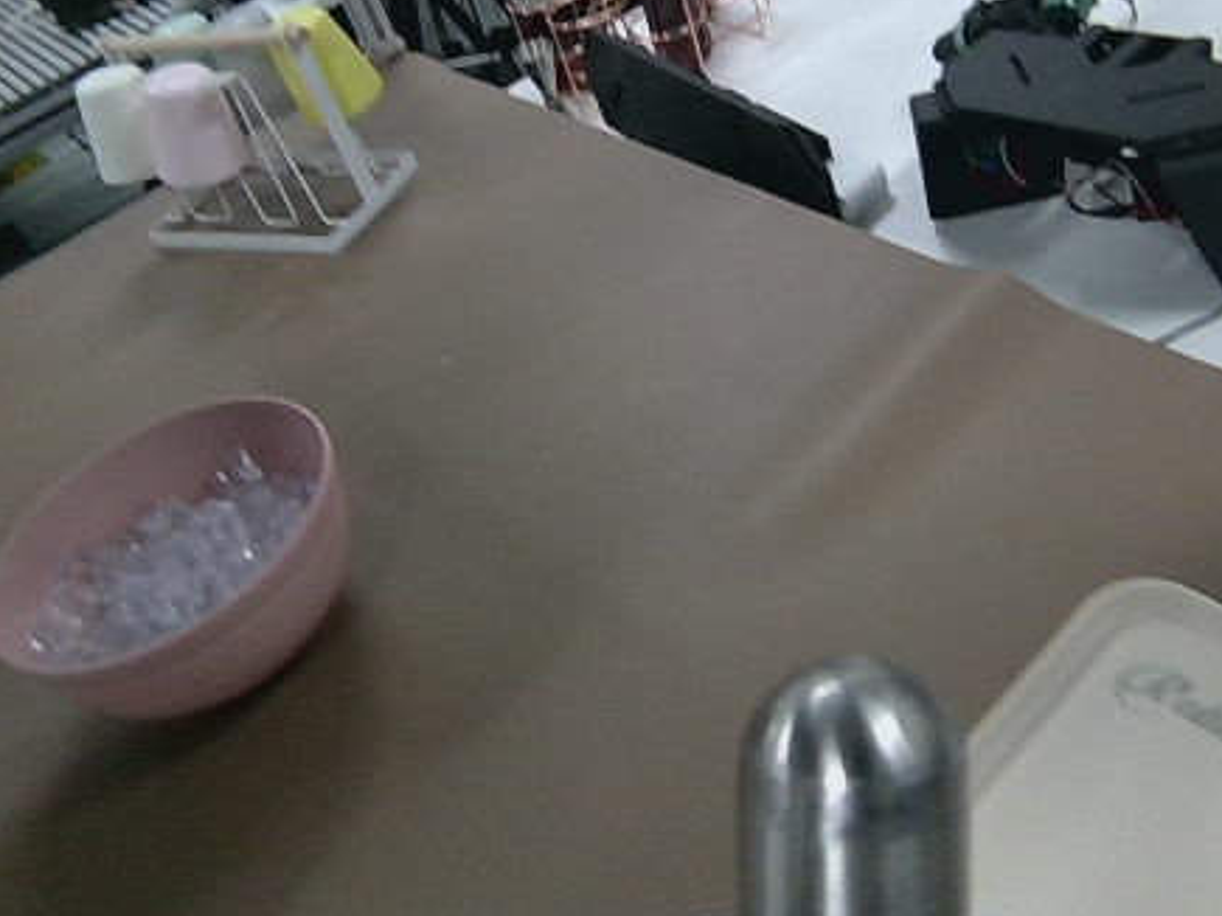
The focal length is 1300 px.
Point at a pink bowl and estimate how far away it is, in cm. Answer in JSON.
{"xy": [212, 658], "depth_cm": 65.2}
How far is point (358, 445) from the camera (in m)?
0.88
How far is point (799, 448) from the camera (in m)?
0.76
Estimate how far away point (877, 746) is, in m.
0.13
